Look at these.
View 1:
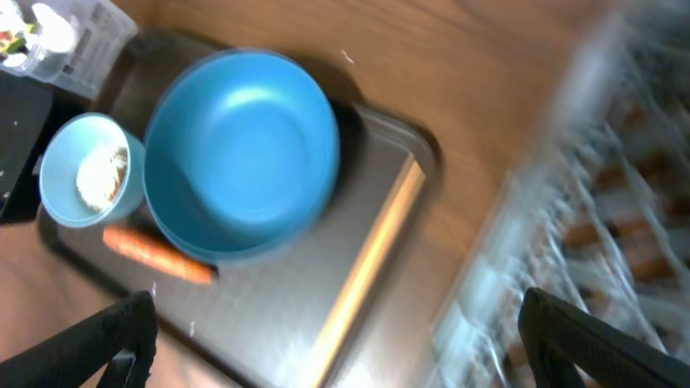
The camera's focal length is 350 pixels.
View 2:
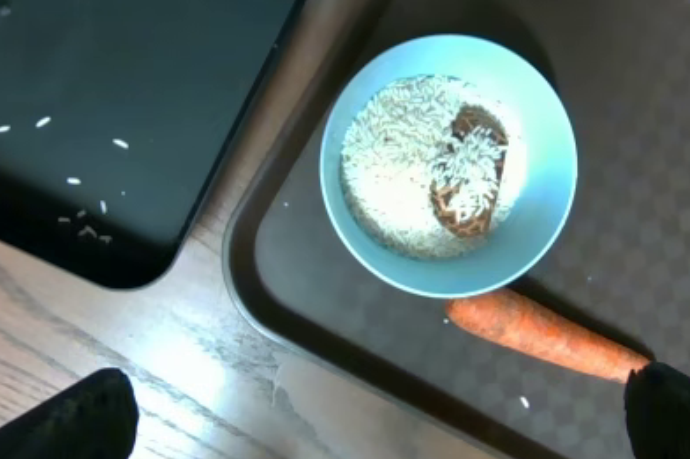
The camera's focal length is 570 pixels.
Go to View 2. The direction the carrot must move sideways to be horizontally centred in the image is left.
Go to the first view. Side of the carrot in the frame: left.
